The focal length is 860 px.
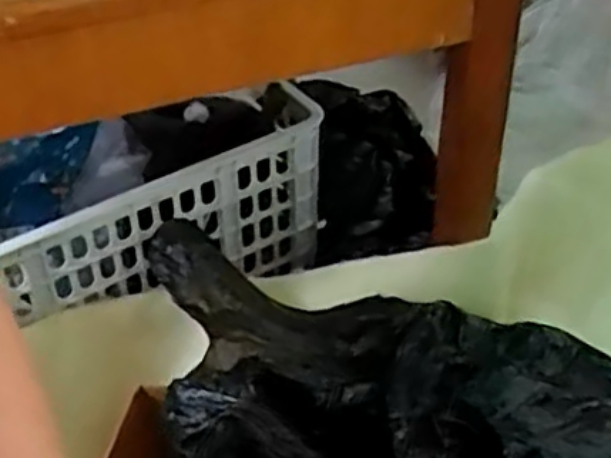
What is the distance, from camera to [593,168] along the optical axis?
3.687ft

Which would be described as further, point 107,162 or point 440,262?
point 107,162

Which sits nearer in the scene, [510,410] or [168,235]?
[510,410]

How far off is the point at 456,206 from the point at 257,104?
1.032 feet

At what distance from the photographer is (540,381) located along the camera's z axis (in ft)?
2.65

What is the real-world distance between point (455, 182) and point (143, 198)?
12.19 inches

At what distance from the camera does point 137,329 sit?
860 millimetres

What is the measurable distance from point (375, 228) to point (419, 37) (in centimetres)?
38.7

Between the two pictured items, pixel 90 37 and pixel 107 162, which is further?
pixel 107 162

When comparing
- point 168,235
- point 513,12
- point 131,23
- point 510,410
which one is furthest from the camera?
point 168,235

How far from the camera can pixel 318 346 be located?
2.805 ft

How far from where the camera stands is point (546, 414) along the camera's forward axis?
29.90 inches

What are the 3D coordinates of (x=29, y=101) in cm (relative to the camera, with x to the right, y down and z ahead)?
(-20.0, -9.2, 60.3)

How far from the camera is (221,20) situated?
596mm

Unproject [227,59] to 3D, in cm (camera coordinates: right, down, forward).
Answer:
(-5.8, -12.6, 62.5)

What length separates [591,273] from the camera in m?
1.09

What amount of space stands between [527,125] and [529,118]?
0.01 m

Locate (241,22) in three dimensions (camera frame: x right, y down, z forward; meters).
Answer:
(-0.046, -0.147, 0.599)

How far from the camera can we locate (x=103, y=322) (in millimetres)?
878

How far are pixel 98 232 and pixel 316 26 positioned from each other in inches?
14.52

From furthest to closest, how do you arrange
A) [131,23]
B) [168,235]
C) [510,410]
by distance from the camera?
[168,235], [510,410], [131,23]

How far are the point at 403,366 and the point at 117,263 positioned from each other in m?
0.34

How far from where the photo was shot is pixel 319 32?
0.61 meters
